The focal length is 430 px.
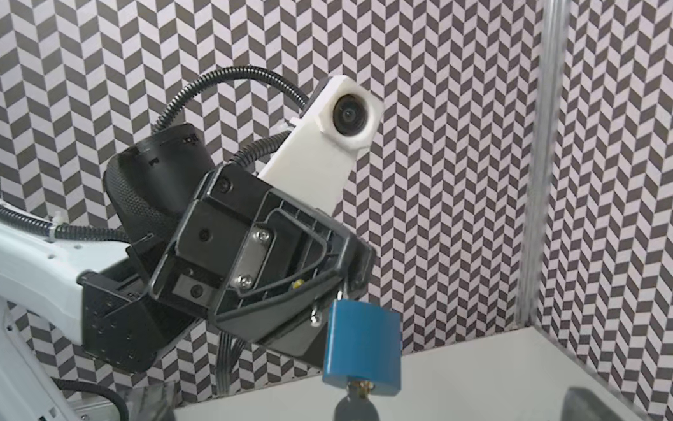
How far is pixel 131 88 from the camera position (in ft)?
2.060

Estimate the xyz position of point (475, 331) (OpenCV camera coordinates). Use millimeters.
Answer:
(305, 243, 925)

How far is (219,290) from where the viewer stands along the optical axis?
20.7 centimetres

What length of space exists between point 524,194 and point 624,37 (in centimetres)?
32.1

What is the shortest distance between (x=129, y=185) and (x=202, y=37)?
416 mm

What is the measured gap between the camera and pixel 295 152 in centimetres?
22.8

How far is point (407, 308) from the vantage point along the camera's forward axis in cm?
86.4

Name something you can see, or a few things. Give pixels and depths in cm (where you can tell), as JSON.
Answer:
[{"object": "padlock", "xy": [363, 347], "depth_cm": 13.2}, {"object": "silver key", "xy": [355, 417]}]

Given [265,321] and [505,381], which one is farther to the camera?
[505,381]

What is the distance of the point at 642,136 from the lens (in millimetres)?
632

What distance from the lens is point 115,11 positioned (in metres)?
0.594

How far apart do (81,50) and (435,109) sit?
562mm

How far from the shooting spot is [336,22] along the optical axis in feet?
2.200

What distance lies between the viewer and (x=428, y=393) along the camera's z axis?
722 millimetres

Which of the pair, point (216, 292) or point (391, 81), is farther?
point (391, 81)

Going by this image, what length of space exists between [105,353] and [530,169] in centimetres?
78.6

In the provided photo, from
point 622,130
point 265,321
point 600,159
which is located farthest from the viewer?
point 600,159

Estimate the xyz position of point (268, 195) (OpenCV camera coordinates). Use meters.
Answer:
(-0.032, -0.007, 0.213)
